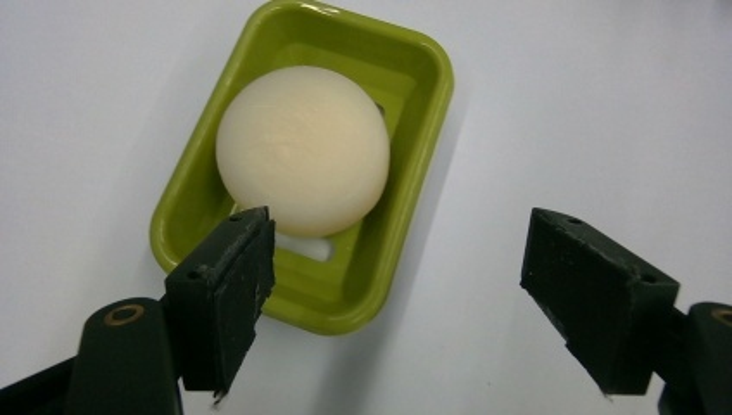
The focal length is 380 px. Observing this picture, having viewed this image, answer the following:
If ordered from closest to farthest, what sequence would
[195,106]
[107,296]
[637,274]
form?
[637,274] < [107,296] < [195,106]

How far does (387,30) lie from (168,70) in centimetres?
11.6

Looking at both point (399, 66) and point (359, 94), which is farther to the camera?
point (399, 66)

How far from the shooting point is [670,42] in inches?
8.12

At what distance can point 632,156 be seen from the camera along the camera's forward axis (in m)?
0.189

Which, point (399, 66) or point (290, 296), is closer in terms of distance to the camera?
point (290, 296)

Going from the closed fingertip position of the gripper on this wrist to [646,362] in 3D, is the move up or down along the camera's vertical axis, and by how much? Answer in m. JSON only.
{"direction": "down", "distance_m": 0.022}

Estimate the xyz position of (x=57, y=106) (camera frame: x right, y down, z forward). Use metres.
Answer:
(-0.154, -0.050, 0.186)

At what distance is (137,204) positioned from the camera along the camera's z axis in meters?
0.176

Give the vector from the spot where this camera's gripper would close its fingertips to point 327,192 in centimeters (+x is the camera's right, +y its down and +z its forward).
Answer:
(-2.4, -1.2, 2.3)

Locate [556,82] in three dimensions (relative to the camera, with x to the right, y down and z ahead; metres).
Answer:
(0.103, -0.066, 0.198)

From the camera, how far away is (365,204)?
0.142 meters

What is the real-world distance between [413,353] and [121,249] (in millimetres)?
140

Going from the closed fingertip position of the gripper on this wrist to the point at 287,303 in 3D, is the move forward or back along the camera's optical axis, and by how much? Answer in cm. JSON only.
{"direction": "forward", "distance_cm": 2.2}

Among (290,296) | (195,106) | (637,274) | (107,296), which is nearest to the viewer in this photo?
(637,274)

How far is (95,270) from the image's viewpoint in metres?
0.168

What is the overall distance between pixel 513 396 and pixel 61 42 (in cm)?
28.2

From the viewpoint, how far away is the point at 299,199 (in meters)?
0.134

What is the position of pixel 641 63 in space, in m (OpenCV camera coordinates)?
(0.151, -0.078, 0.202)

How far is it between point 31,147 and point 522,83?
0.818 ft

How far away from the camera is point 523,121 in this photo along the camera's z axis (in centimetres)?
19.1

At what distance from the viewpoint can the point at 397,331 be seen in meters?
0.165

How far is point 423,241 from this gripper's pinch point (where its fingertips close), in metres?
0.065

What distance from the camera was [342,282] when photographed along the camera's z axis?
16.4 cm

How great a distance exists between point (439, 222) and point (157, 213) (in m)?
0.119

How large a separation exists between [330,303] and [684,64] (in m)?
0.228

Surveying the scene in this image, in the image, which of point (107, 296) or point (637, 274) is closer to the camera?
point (637, 274)
